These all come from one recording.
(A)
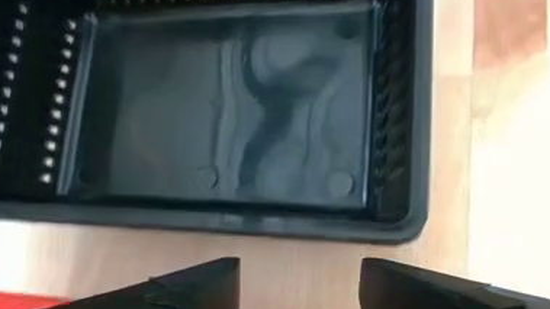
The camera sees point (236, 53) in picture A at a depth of 36 cm.
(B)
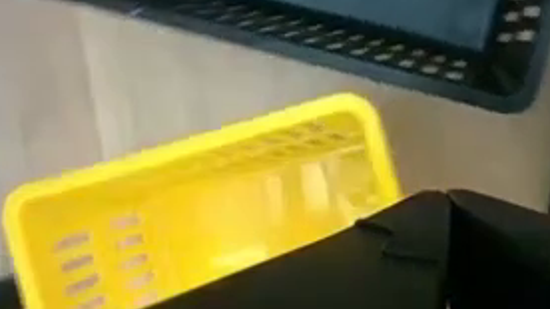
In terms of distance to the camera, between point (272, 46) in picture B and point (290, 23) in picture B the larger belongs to point (290, 23) in picture B.
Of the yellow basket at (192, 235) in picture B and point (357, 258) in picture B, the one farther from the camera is the yellow basket at (192, 235) in picture B.
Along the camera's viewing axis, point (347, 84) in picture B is 22 cm out.
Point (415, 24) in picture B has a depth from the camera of 21 cm.
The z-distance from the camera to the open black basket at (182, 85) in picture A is 36 cm.
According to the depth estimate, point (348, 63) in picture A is 34 cm from the camera.
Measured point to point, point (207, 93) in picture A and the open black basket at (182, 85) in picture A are 2 cm apart.
